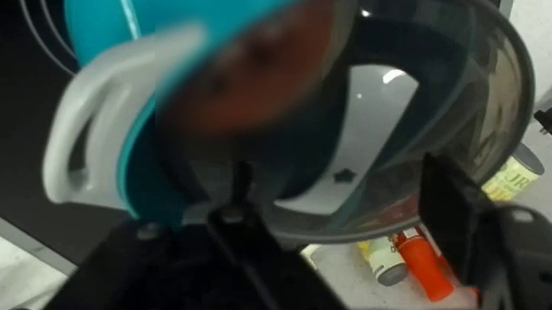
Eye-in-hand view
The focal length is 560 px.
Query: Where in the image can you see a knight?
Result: Not in frame
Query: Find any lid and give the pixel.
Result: x=347, y=106
